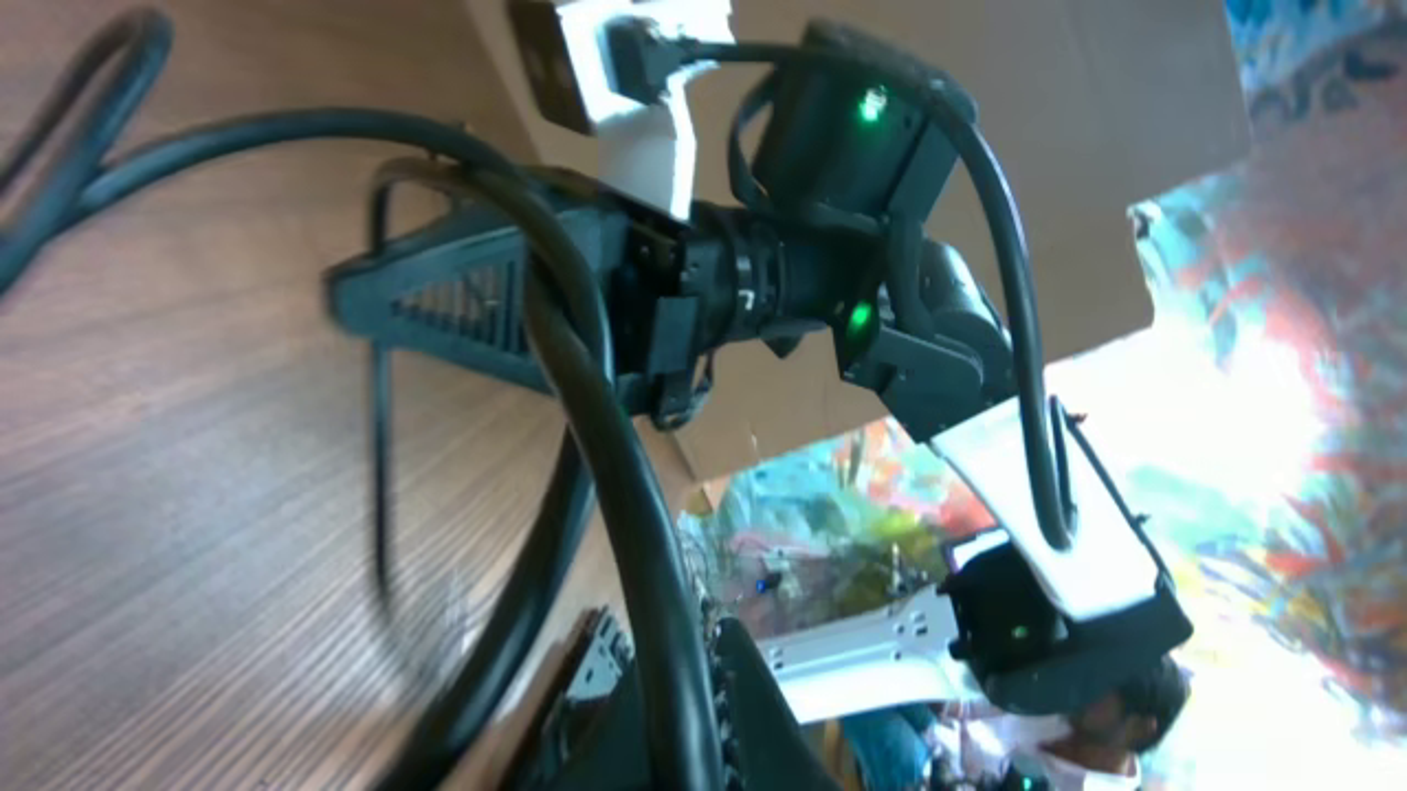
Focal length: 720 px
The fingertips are 365 mm off the table.
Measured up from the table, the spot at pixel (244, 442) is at 0 mm.
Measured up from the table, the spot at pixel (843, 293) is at 375 mm.
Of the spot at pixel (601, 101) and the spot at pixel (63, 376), the spot at pixel (601, 101) is higher.
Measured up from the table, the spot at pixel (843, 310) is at 372 mm.
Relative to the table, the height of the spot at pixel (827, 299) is 368 mm.
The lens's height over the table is 408 mm.
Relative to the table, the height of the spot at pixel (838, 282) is 375 mm.
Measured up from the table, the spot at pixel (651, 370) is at 319 mm.
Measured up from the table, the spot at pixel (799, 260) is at 365 mm.
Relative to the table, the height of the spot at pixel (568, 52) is 336 mm.
